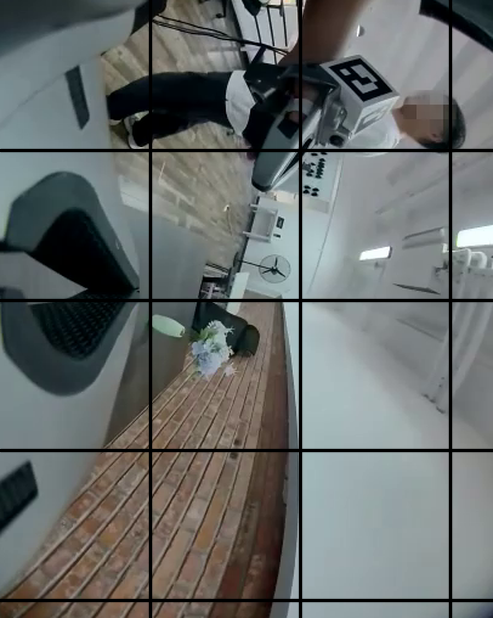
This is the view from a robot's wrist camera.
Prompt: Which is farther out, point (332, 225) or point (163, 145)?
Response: Point (332, 225).

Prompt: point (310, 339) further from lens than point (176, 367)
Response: Yep.

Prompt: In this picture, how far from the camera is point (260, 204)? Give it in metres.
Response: Approx. 4.45 m.

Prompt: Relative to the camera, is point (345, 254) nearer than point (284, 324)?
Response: Nope.

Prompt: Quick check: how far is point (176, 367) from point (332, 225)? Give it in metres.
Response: Approx. 4.91 m.

